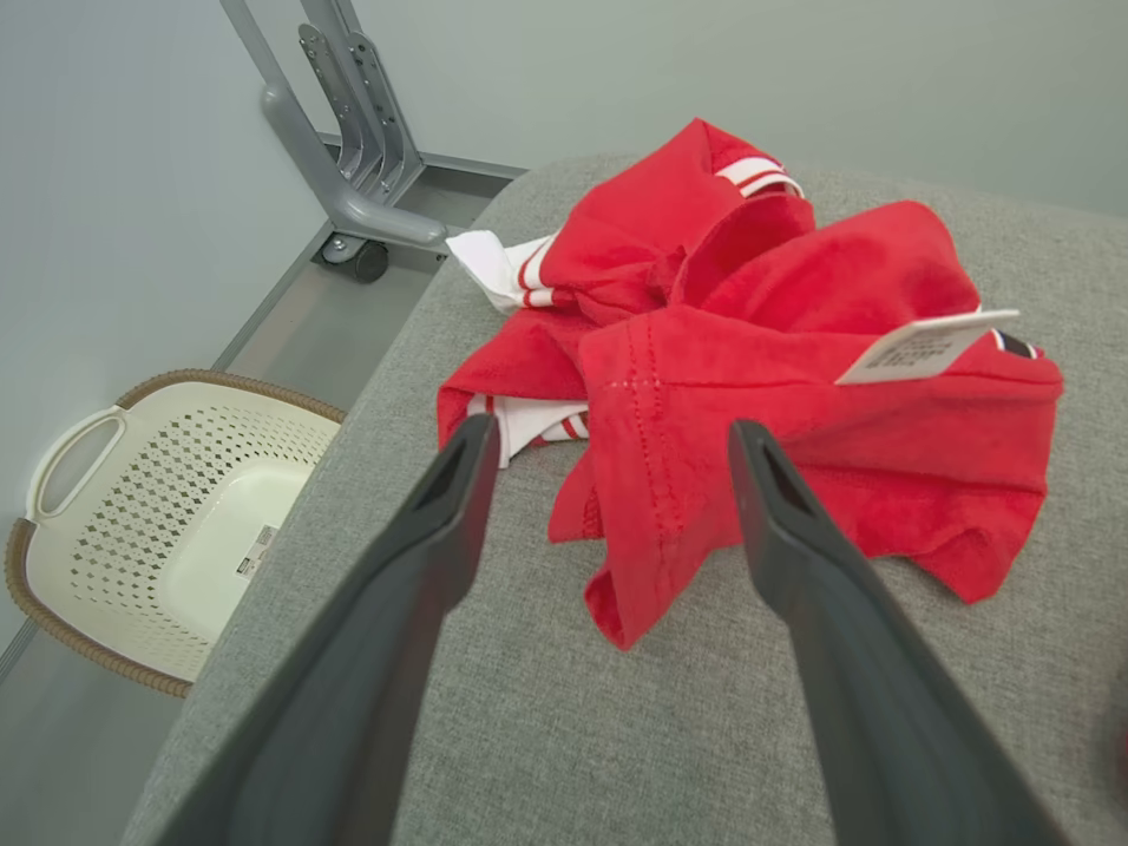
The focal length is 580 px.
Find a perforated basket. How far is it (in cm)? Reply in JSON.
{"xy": [184, 532], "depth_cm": 58.7}
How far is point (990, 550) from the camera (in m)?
0.156
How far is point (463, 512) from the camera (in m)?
0.081
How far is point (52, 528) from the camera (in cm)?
49.2
